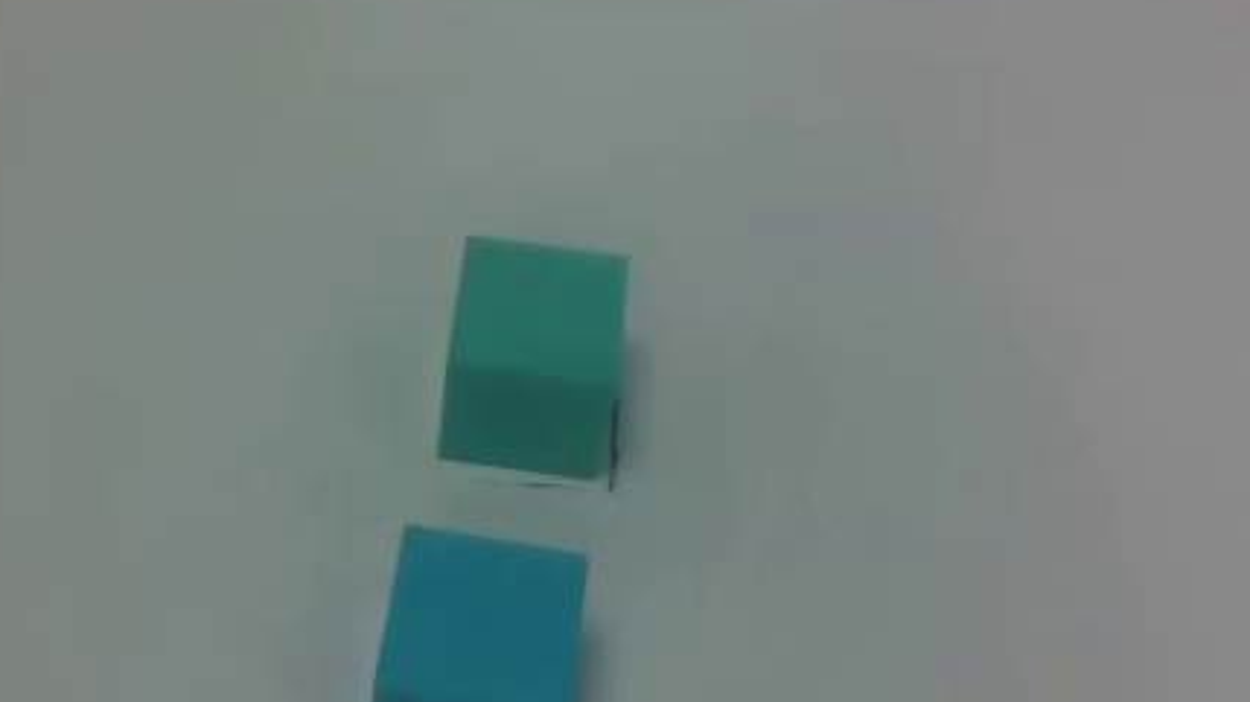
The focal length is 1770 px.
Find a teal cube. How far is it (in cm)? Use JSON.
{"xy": [534, 353], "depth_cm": 41.4}
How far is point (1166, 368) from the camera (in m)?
0.476
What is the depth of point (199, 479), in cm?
43.8
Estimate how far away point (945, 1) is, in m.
0.569
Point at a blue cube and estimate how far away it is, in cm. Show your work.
Pixel: (476, 662)
Opposite edges: (382, 649), (580, 680)
Size in the image = √((580 - 382)² + (680 - 649)²) = 200 px
Real size ≈ 4.1 cm
Depth = focal length · real size / size in the image = 1770 · 4.1 / 200 = 36.3 cm
